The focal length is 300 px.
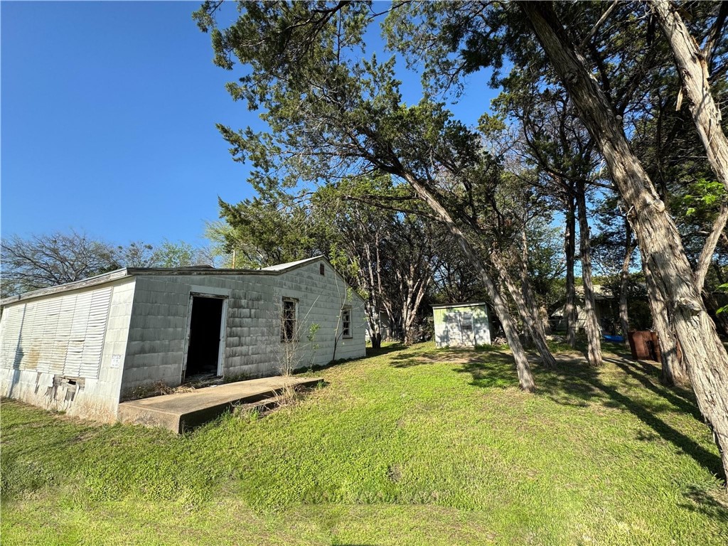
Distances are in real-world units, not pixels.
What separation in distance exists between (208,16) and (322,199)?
166 inches

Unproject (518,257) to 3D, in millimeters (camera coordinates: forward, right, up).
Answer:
(11867, 6081, 629)

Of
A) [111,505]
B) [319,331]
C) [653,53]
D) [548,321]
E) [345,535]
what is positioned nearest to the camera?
[345,535]

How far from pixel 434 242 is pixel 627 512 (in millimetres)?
16668

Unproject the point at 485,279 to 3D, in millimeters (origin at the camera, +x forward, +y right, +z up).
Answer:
(7398, 2972, -166)

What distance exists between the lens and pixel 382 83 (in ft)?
25.8

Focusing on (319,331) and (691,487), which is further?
(319,331)

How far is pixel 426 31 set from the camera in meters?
7.15

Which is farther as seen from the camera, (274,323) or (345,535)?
(274,323)

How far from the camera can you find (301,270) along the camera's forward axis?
10.7 m

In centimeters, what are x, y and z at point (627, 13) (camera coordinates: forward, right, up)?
(615, 537, 529)

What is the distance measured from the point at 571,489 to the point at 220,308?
354 inches

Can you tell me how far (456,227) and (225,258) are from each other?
21723 millimetres

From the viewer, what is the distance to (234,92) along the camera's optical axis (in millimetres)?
7176

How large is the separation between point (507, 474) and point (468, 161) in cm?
819

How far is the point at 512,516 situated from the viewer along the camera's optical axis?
2713 mm

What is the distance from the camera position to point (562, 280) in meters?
25.1

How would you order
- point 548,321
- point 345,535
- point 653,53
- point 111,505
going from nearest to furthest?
point 345,535
point 111,505
point 653,53
point 548,321

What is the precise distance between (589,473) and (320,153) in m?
8.28

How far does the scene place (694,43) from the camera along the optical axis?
11.5 feet

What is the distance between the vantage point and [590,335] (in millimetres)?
9633

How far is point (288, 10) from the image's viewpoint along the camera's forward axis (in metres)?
5.53

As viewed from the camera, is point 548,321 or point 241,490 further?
point 548,321
